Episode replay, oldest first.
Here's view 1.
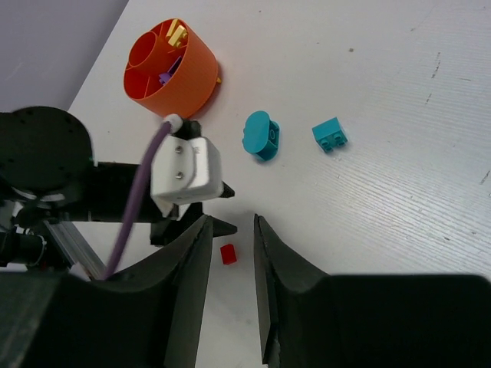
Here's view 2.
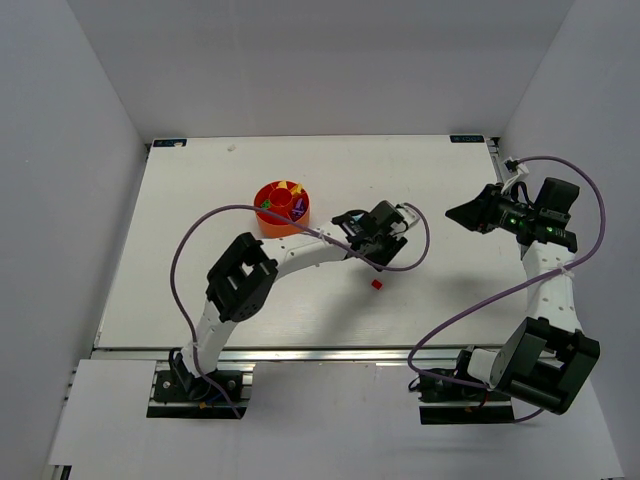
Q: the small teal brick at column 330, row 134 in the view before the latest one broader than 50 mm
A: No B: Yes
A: A
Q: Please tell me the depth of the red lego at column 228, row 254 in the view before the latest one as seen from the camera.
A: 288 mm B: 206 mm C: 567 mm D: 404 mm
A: D
